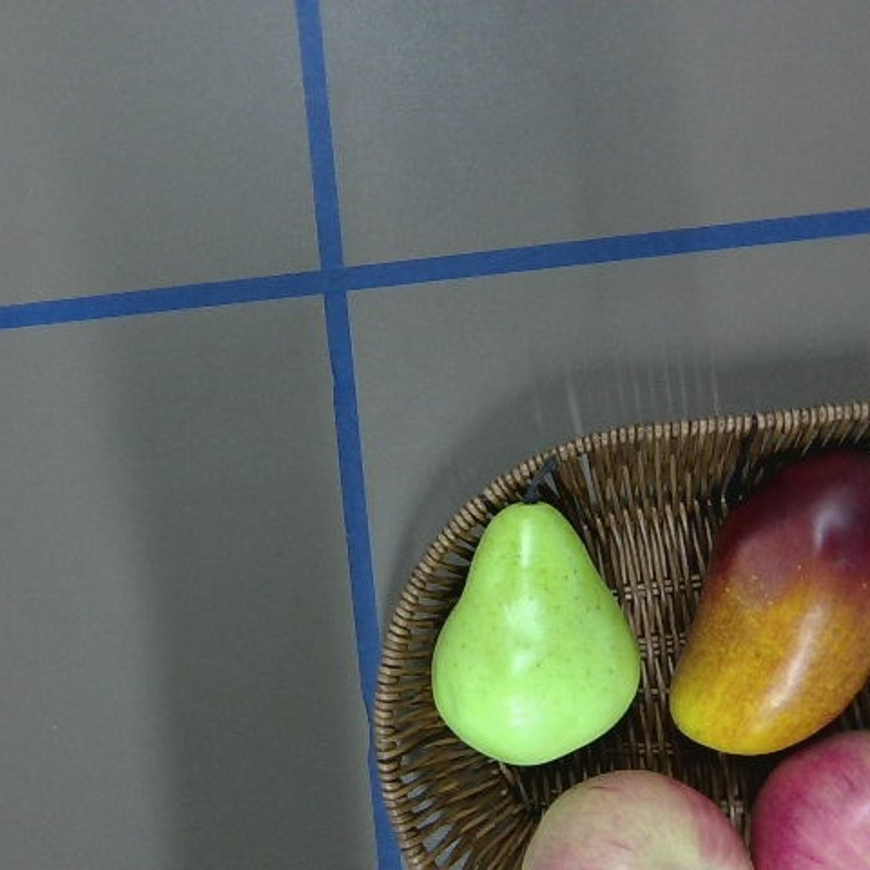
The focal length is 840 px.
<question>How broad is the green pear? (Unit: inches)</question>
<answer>2.8 inches</answer>
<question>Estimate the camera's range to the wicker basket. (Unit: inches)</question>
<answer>13.3 inches</answer>
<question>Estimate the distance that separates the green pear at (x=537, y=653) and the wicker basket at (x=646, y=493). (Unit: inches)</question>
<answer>3.5 inches</answer>
